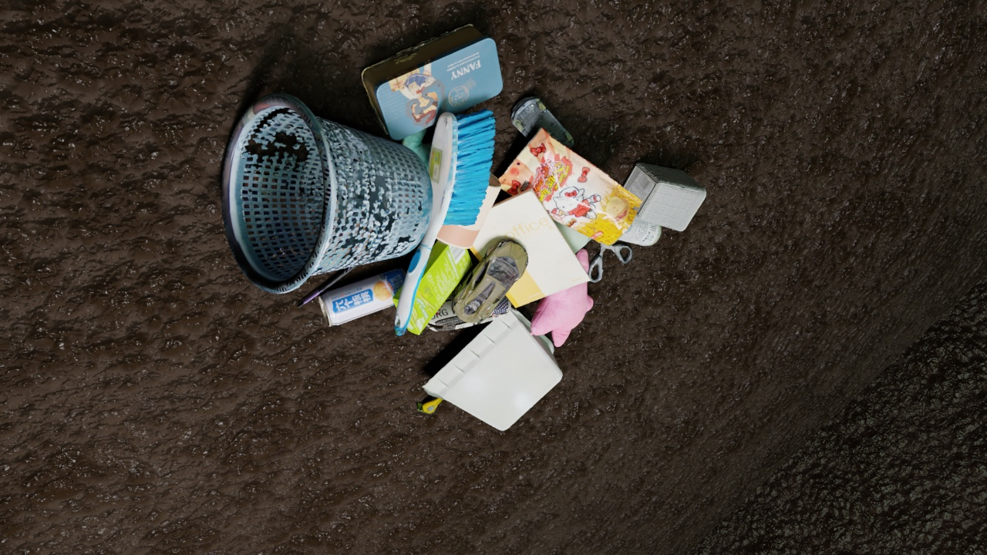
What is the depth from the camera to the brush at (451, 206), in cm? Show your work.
Edge pixels: (451, 113), (402, 335)
Physical span across the view ≈ 30.6 cm
Span in the image = √((451 - 402)² + (335 - 113)²) = 227 px
Focal length ≈ 710 px
Depth = focal length × physical span / span in the image = 710 × 30.6 / 227 = 95.7 cm
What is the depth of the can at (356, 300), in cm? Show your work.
Edge pixels: (321, 310), (402, 282)
Physical span across the view ≈ 13.2 cm
Span in the image = √((402 - 321)² + (310 - 282)²) = 86 px
Depth = focal length × physical span / span in the image = 710 × 13.2 / 86 = 109.0 cm
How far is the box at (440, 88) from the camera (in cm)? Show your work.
Edge pixels: (371, 105), (496, 46)
Physical span across the view ≈ 17.8 cm
Span in the image = √((496 - 371)² + (105 - 46)²) = 138 px
Depth = focal length × physical span / span in the image = 710 × 17.8 / 138 = 91.6 cm
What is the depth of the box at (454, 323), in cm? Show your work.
Edge pixels: (434, 315), (507, 311)
Physical span across the view ≈ 12.6 cm
Span in the image = √((507 - 434)² + (315 - 311)²) = 73 px
Depth = focal length × physical span / span in the image = 710 × 12.6 / 73 = 122.5 cm
